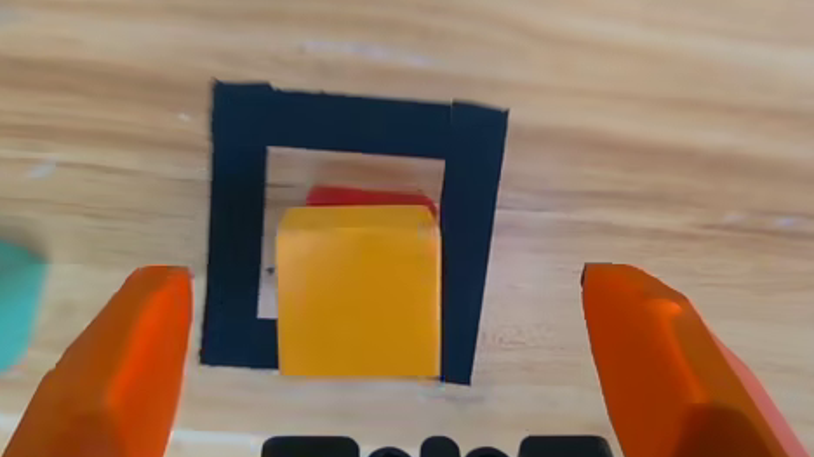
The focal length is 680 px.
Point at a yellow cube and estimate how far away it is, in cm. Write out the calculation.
Position in the image: (359, 306)
Edges: (359, 207), (359, 377)
Size in the image = 377 − 207 = 170 px
Physical size ≈ 4.3 cm
Depth = focal length × physical size / size in the image = 680 × 4.3 / 170 = 17.2 cm
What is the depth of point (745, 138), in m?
0.24
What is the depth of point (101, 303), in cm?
25.0
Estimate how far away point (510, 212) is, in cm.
24.5
